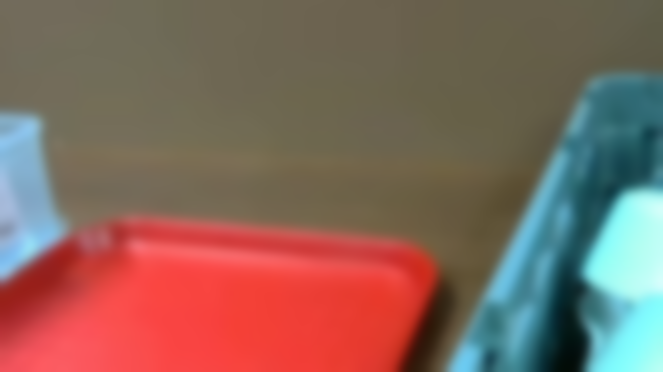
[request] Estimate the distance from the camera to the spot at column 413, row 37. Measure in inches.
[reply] 23.9 in
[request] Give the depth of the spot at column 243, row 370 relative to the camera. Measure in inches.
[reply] 16.1 in
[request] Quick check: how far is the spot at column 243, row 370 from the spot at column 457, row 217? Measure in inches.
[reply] 8.9 in
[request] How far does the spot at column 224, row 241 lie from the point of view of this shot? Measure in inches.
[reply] 21.4 in
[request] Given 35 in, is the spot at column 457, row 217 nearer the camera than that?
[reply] Yes
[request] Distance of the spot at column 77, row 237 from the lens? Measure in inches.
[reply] 22.1 in
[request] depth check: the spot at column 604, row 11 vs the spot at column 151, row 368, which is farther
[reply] The spot at column 604, row 11
